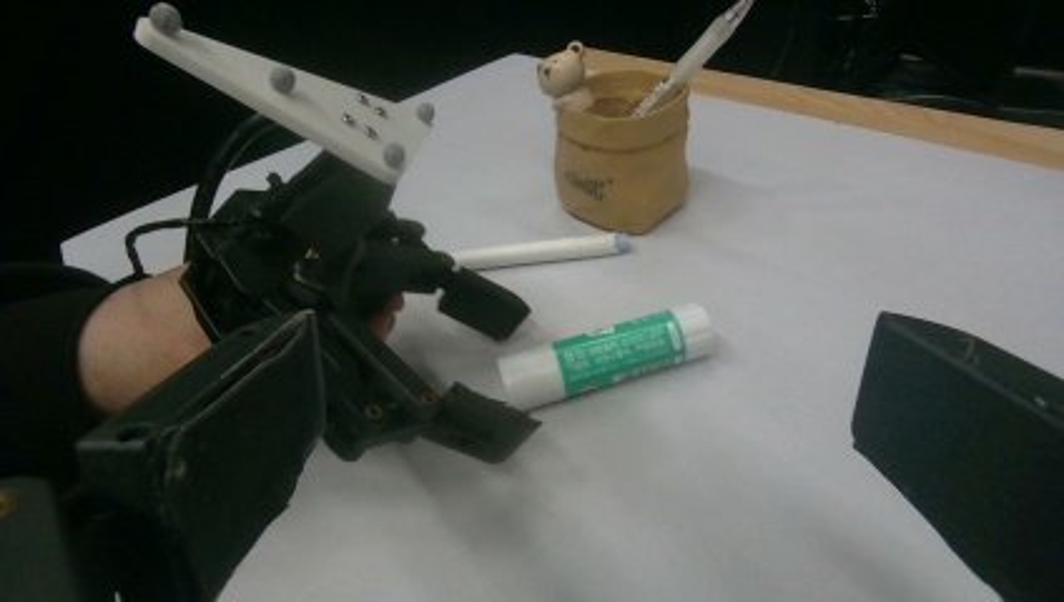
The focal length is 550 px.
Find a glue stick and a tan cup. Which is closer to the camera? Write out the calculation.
Glue stick: pixel (593, 359), depth ~ 23.6 cm
Tan cup: pixel (623, 179), depth ~ 31.1 cm
Depths: 23.6 < 31.1
Closer to the camera: glue stick
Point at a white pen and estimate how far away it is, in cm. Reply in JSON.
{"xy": [721, 28], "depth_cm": 28.1}
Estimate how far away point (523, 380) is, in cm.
23.3
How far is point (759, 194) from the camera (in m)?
0.35
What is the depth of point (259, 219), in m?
0.17
